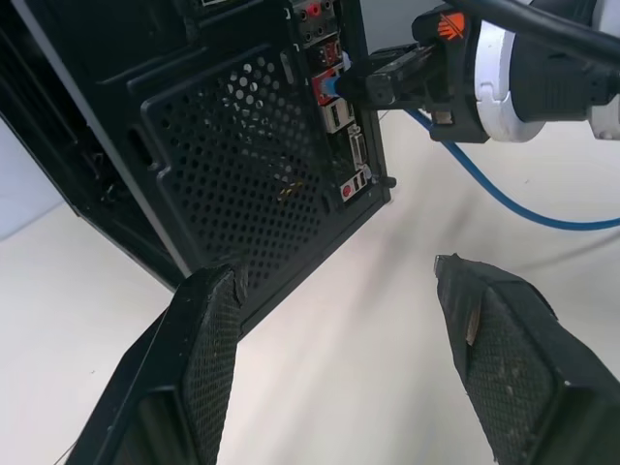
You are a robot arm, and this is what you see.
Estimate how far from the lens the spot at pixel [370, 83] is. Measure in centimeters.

16.3 centimeters from the camera.

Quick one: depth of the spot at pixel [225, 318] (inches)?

3.3 inches.

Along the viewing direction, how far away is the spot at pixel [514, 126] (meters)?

Around 0.164 meters.

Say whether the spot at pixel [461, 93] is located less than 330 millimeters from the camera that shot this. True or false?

True

